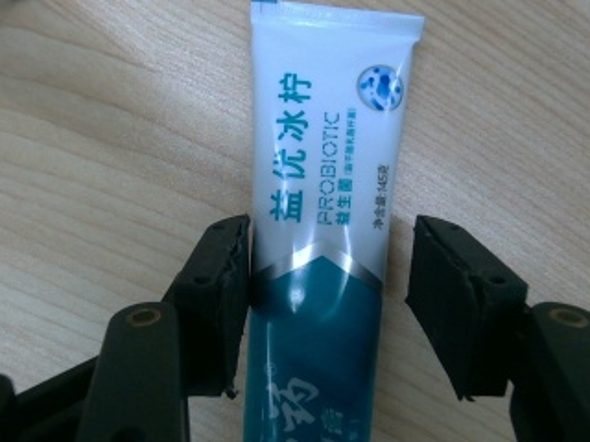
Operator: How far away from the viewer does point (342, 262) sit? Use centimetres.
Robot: I'd say 8.5 cm.
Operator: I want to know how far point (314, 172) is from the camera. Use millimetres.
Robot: 93 mm or so.
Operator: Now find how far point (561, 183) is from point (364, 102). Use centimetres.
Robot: Around 6.5 cm, point to point.
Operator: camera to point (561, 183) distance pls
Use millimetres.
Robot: Roughly 116 mm from the viewpoint.
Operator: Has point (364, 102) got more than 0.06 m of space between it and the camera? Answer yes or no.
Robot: yes
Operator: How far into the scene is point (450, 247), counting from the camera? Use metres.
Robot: 0.081 m from the camera.
